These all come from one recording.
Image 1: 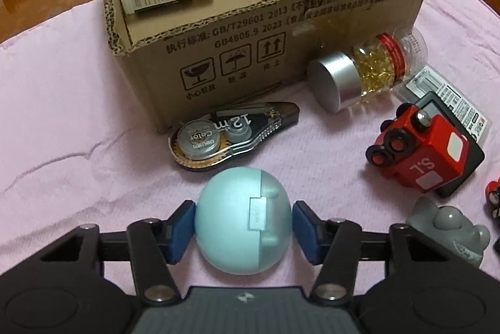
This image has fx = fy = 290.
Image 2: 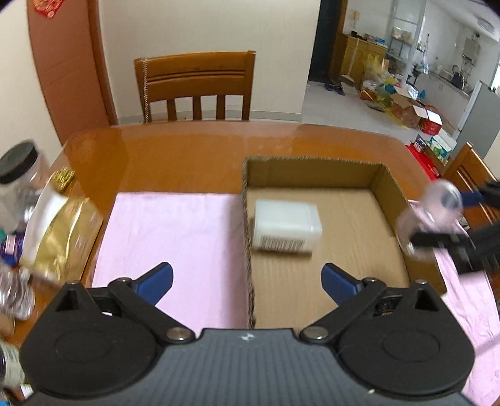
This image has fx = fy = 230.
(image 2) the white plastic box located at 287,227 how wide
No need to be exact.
Around 3 inches across.
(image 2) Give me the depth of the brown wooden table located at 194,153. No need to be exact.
Roughly 17 inches.
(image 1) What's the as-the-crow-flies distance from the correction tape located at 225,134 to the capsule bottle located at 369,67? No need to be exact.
It's about 4 inches.
